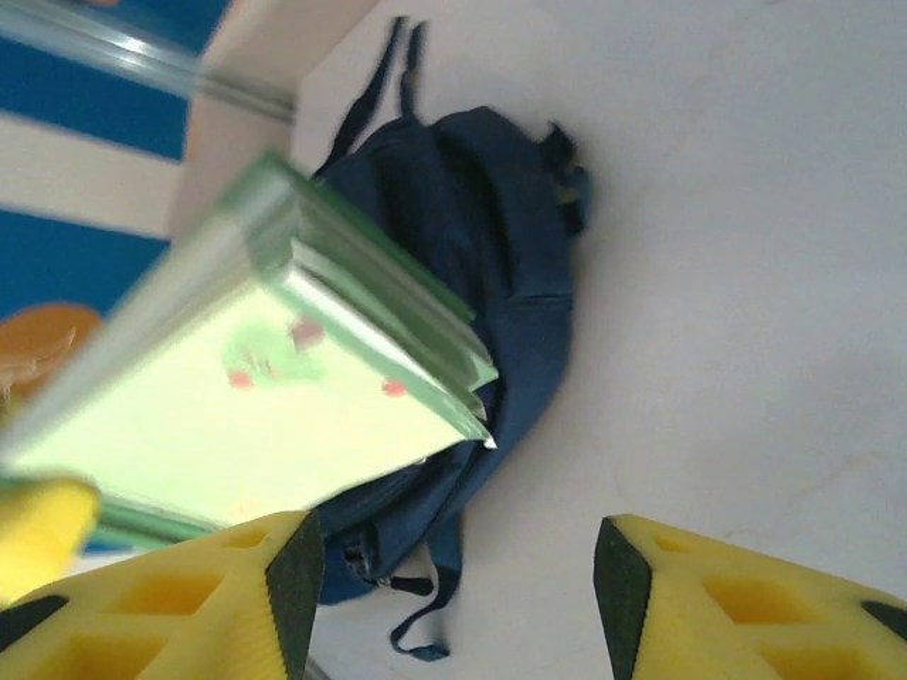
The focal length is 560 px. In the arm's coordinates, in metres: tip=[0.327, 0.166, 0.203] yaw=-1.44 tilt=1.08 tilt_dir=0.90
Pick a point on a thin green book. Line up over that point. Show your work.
Thin green book: pixel (288, 364)
Where the gripper would land: (862, 498)
Gap right in the picture ≈ -0.057 m
Gap up in the picture ≈ 0.037 m
Picture right, in the arm's axes = (cos(yaw), sin(yaw)) = (cos(-1.44), sin(-1.44)) = (0.130, -0.991)
Picture up, in the arm's axes = (-sin(yaw), cos(yaw)) = (0.991, 0.130)
Move = gap right × picture right + gap up × picture up = -0.057 × (0.130, -0.991) + 0.037 × (0.991, 0.130) = (0.029, 0.061) m
Goal = tip + move = (0.327, 0.166) + (0.029, 0.061) = (0.356, 0.227) m
Length of the move = √(0.029² + 0.061²) = 0.068 m
Lined up to begin with (within 0.02 m)? 0.068 ≥ 0.02, so no
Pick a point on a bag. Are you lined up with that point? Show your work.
Bag: pixel (461, 190)
Where the gripper would land: (862, 498)
Gap right in the picture ≈ -0.159 m
Gap up in the picture ≈ 0.170 m
Picture right, in the arm's axes = (cos(yaw), sin(yaw)) = (cos(-1.44), sin(-1.44)) = (0.130, -0.991)
Picture up, in the arm's axes = (-sin(yaw), cos(yaw)) = (0.991, 0.130)
Move = gap right × picture right + gap up × picture up = -0.159 × (0.130, -0.991) + 0.170 × (0.991, 0.130) = (0.148, 0.180) m
Goal = tip + move = (0.327, 0.166) + (0.148, 0.180) = (0.475, 0.346) m
Length of the move = √(0.148² + 0.180²) = 0.233 m
Lined up (within 0.02 m)? 0.233 ≥ 0.02, so no
